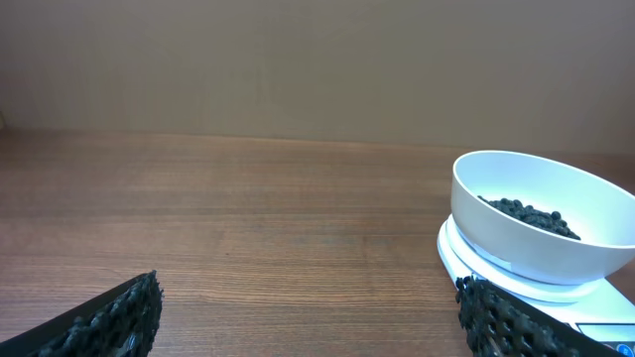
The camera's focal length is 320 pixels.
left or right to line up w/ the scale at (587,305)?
right
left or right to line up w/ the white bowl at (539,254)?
right
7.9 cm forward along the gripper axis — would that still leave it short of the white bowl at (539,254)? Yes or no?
yes
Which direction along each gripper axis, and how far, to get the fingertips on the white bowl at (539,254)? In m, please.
0.172 m right, 0.090 m down, 0.127 m forward
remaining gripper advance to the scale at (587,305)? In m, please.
0.133 m
